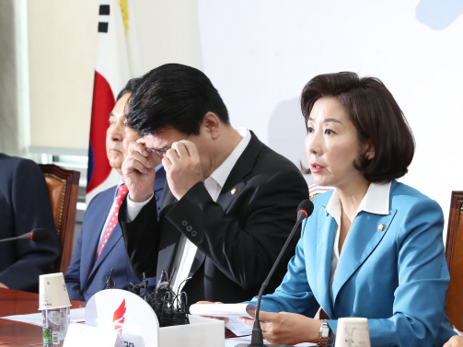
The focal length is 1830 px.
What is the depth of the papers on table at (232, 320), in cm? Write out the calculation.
Edge pixels: (189, 310), (255, 310)
Actual size ≈ 15.3 cm
Size in pixels = 255 − 189 = 66 px
Depth = focal length × actual size ÷ size in pixels = 1830 × 15.3 ÷ 66 = 424.2 cm
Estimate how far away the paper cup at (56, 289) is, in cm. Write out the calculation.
Edge pixels: (54, 273), (54, 308)
Actual size ≈ 8.5 cm
Size in pixels = 308 − 273 = 35 px
Depth = focal length × actual size ÷ size in pixels = 1830 × 8.5 ÷ 35 = 444.4 cm
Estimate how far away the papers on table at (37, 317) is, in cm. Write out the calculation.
Edge pixels: (1, 318), (85, 311)
Actual size ≈ 21.6 cm
Size in pixels = √((85 − 1)² + (318 − 311)²) = 84 px
Depth = focal length × actual size ÷ size in pixels = 1830 × 21.6 ÷ 84 = 470.6 cm
